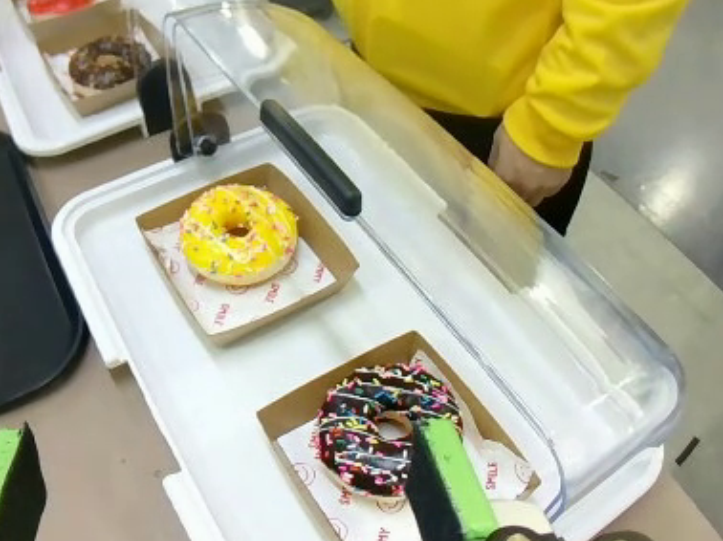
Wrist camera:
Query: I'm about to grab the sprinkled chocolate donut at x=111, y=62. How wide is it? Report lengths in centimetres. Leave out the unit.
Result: 8.5
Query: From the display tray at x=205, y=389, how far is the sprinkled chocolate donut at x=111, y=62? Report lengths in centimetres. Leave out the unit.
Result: 40.9
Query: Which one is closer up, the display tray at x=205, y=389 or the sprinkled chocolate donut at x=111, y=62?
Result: display tray
